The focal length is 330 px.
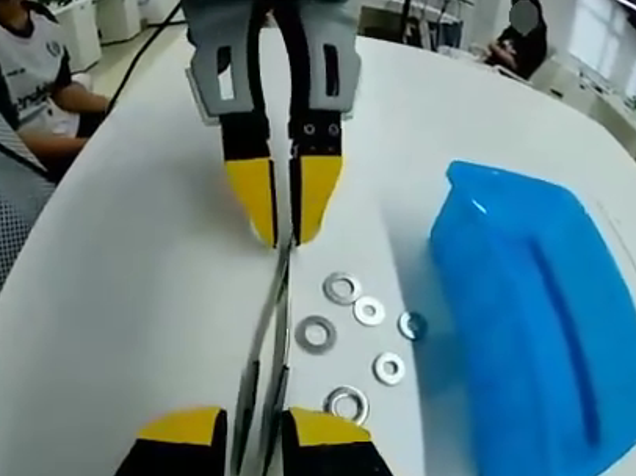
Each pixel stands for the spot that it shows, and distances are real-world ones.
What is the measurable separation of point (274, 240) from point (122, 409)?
10.9cm

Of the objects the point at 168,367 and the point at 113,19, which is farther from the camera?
the point at 113,19

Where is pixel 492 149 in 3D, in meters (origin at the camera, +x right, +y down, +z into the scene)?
(0.193, -0.097, 0.317)

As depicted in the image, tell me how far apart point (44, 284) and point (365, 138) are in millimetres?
262

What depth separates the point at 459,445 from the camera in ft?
0.395

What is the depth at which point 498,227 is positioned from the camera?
0.207 m

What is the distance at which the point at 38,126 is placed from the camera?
0.491 meters

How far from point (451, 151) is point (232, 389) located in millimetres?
276

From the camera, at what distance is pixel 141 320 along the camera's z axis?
0.136 metres

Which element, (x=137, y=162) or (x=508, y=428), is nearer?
(x=508, y=428)

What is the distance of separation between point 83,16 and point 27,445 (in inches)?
138.89

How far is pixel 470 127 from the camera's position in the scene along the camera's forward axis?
0.344m

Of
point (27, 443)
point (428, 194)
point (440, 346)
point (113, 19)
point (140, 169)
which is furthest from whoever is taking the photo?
point (113, 19)

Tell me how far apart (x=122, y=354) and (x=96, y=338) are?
1.7 cm

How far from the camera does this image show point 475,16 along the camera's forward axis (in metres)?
2.902

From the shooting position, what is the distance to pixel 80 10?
6.264 ft

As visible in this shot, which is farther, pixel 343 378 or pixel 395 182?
pixel 395 182

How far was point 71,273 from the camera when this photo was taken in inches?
5.68

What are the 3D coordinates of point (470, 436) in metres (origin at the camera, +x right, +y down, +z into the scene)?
(0.077, 0.089, 0.124)

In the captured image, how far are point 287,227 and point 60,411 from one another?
0.507 ft

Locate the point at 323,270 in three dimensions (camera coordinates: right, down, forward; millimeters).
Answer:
(3, 17, 174)

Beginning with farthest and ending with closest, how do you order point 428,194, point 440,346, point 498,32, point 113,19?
1. point 498,32
2. point 113,19
3. point 428,194
4. point 440,346

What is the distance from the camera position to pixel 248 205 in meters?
0.155
